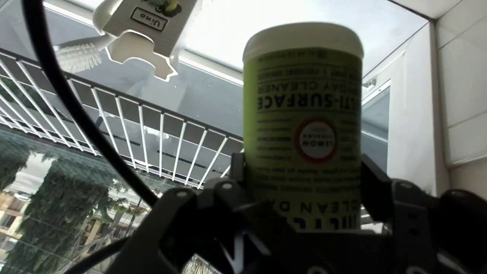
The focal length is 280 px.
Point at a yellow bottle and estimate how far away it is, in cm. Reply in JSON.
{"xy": [302, 114], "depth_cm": 12.9}
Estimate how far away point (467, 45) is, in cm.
41.1
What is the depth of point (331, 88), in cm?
13.0
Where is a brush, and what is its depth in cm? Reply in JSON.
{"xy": [77, 57], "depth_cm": 41.3}
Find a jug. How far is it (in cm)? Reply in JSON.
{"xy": [163, 35], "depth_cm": 47.3}
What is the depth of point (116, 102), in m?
0.311
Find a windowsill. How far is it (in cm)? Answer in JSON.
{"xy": [381, 34], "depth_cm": 53.0}
